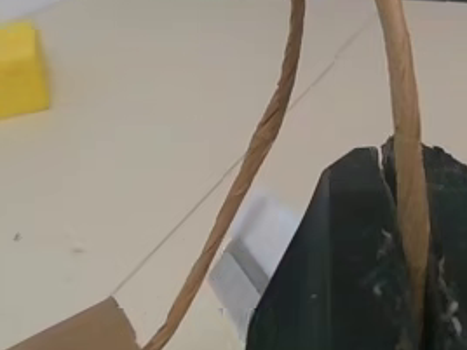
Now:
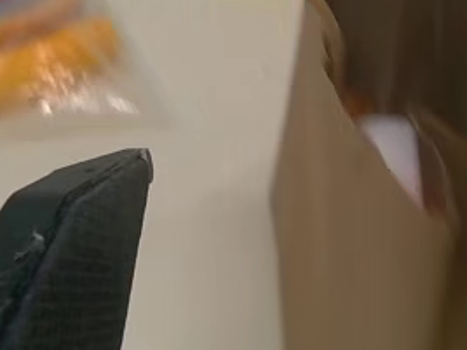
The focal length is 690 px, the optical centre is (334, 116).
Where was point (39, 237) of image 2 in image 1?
on the gripper
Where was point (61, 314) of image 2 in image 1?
on the gripper
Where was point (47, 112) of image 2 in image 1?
out of view
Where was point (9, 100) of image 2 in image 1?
out of view
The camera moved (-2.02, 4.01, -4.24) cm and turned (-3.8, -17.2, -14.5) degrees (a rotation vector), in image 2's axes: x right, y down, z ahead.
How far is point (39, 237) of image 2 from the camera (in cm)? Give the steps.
Same point in image 1: it moves with the camera, so can't triangulate
Depth by eye ≈ 7.0 cm
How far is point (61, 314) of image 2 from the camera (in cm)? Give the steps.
Same point in image 1: it moves with the camera, so can't triangulate
Depth by eye ≈ 6.9 cm
